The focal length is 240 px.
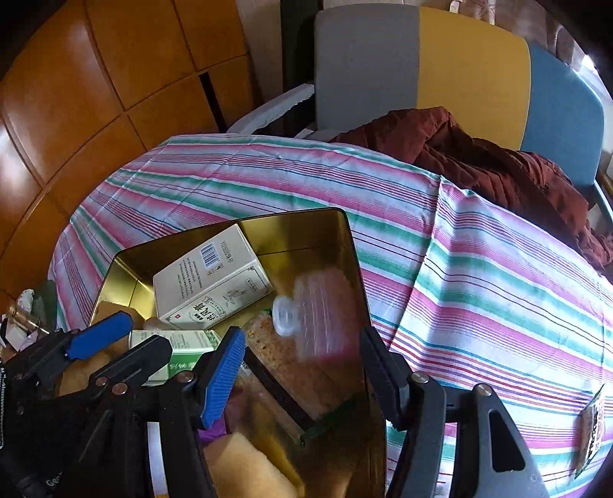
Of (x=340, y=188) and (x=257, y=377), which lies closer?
(x=257, y=377)

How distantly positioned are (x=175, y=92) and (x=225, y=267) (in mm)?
975

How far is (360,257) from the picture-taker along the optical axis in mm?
221

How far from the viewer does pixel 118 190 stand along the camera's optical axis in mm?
459

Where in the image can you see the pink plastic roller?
(318, 310)

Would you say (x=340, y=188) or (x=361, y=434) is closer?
(x=361, y=434)

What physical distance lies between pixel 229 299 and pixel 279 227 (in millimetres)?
77

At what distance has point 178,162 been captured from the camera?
438 millimetres

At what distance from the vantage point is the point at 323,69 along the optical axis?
61.6cm

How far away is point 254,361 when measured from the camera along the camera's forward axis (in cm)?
16.2

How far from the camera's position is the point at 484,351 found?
14.9cm

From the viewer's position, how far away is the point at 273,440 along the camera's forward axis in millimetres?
142

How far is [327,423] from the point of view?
5.33 inches

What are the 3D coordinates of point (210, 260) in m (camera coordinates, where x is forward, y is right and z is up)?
(0.185, -0.075, 0.006)

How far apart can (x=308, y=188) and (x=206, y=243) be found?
157mm

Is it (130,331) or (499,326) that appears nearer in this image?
(130,331)

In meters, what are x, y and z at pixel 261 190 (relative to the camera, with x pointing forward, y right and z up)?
(0.310, -0.055, 0.107)

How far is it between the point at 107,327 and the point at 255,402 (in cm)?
12.0
